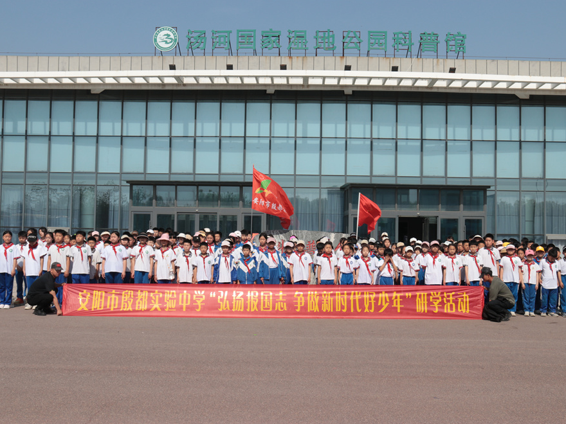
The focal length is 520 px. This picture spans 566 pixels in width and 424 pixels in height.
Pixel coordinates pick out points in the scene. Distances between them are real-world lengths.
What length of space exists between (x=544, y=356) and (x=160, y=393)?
17.8ft

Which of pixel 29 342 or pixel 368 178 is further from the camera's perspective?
pixel 368 178

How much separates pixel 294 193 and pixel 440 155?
668cm

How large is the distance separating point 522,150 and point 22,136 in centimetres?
2228

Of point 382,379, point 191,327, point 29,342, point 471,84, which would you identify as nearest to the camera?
point 382,379

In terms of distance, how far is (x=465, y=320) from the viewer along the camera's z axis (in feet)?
35.5

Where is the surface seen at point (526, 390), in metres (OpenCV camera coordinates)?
(2.72, 2.00, 5.70)

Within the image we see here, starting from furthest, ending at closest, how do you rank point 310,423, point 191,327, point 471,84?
point 471,84 → point 191,327 → point 310,423

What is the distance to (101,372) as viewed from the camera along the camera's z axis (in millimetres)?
6257

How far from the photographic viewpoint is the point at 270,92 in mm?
22453

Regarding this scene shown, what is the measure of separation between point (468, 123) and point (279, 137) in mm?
8434

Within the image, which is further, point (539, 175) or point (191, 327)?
point (539, 175)

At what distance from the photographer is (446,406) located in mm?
5141

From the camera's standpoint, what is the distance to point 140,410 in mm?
4970

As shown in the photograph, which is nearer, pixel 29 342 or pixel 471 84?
pixel 29 342

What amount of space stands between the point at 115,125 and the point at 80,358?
17.8m

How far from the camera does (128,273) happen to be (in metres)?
13.2

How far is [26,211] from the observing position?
907 inches

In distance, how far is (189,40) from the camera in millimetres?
22496

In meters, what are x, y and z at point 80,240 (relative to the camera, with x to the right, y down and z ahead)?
(-4.74, 0.67, 12.24)

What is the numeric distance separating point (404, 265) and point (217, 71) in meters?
11.8

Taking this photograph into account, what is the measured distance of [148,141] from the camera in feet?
75.4

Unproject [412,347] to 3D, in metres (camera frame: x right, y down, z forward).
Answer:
(1.99, 2.08, 7.88)
